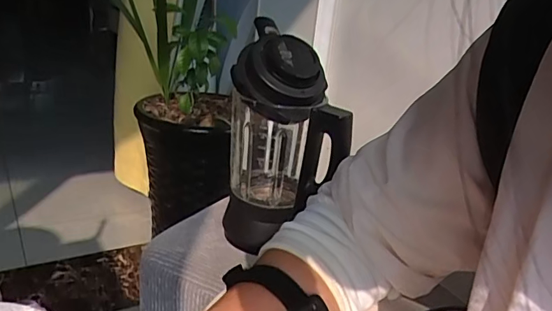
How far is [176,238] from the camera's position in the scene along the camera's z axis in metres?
0.747

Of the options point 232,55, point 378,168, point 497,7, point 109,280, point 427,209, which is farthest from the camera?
point 232,55

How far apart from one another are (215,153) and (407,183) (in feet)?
2.144

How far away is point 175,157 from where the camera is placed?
37.57 inches

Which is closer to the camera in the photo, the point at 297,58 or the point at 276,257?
the point at 276,257

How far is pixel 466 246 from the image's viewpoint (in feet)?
1.034

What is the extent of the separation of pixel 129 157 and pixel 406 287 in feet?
3.727

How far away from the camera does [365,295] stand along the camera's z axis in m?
0.360

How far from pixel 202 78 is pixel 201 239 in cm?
37.9

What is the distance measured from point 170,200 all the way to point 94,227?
40.0 cm

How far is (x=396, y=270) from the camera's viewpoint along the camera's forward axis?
1.204ft

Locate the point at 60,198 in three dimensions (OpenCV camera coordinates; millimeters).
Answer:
(-629, 125, 1382)

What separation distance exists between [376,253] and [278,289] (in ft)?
0.271

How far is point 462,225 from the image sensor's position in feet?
1.008

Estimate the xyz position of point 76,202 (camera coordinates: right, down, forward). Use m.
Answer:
(-0.591, 0.139, 1.406)

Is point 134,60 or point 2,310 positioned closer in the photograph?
point 2,310

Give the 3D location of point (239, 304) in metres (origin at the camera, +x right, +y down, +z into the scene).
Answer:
(-0.024, 0.096, 0.305)

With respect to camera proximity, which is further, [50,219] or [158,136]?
[50,219]

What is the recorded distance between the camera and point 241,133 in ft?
2.336

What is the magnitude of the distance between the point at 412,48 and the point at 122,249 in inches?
32.66

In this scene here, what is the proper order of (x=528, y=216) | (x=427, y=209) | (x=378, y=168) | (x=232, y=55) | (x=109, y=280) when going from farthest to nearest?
(x=232, y=55)
(x=109, y=280)
(x=378, y=168)
(x=427, y=209)
(x=528, y=216)

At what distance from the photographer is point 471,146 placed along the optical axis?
0.288 m

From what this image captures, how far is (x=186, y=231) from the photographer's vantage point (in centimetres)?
77.0
